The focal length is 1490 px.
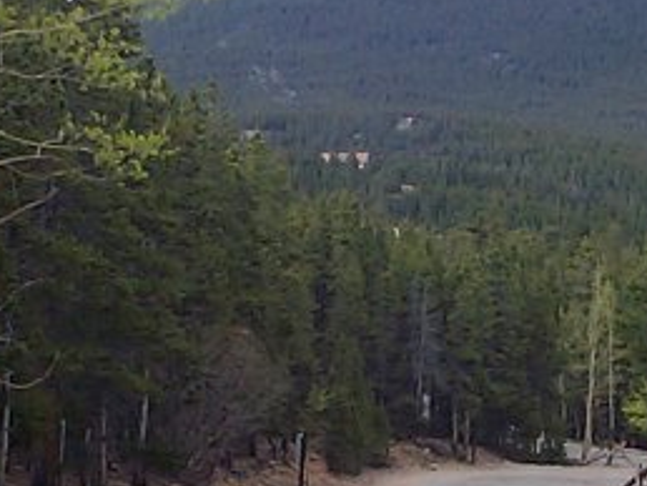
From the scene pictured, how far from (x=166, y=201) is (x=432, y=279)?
4872 centimetres

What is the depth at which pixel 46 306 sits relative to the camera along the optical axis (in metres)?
26.1

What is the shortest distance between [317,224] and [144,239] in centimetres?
3832

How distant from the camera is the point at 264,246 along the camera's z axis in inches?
1828

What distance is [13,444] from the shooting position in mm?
31180

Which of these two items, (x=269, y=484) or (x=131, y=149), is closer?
(x=131, y=149)

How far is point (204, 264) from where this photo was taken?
119 feet

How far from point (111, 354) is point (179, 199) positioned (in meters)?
4.81

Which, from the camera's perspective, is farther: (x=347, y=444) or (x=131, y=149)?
(x=347, y=444)

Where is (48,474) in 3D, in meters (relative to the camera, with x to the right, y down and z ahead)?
(-5.81, 4.91, 31.50)

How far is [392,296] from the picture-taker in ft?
254

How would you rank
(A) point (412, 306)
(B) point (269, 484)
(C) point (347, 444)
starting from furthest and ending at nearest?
(A) point (412, 306), (C) point (347, 444), (B) point (269, 484)

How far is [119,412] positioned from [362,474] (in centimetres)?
2763

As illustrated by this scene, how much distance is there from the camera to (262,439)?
58484mm

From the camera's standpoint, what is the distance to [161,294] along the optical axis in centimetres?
3013

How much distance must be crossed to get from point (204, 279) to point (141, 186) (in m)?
10.2

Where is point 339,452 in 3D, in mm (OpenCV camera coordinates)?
(653, 8375, 59248)

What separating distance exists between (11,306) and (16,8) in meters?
7.30

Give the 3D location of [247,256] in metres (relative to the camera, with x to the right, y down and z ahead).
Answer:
(-2.25, 0.41, 43.75)

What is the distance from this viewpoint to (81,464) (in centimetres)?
3535

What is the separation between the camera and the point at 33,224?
23994 millimetres

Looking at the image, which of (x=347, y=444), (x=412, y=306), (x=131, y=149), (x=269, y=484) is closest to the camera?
(x=131, y=149)
